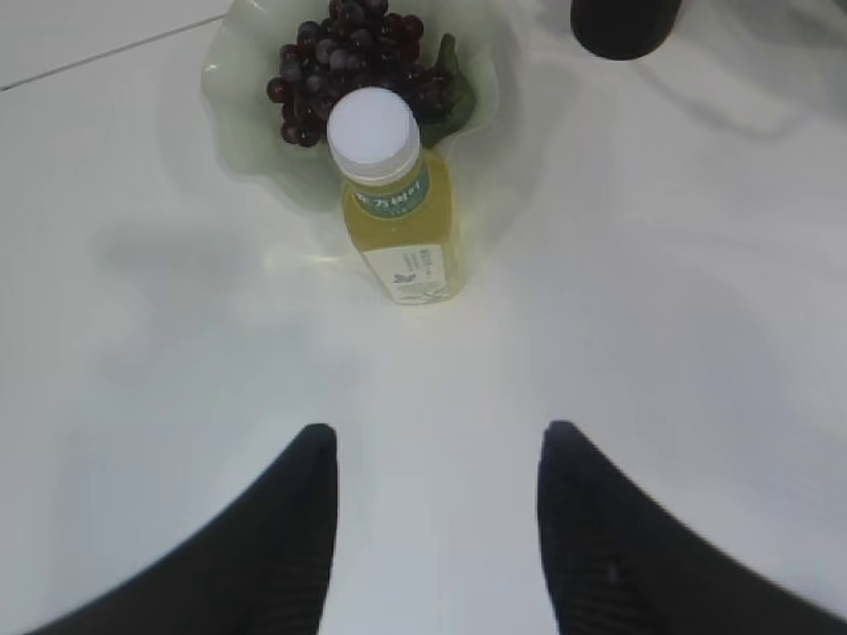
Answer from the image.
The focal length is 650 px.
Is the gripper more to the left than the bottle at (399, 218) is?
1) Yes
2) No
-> 2
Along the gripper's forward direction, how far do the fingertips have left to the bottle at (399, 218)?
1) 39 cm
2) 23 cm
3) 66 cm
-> 2
